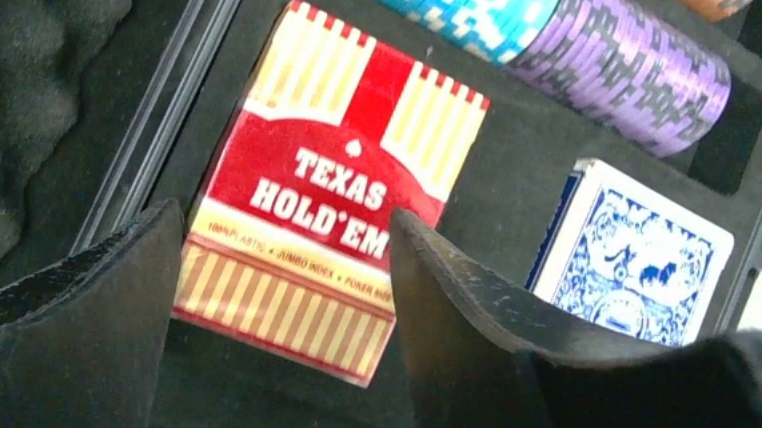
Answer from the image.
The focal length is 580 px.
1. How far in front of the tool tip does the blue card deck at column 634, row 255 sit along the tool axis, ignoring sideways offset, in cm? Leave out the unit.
1.1
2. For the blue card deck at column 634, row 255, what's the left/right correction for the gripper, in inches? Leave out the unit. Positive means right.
4.4
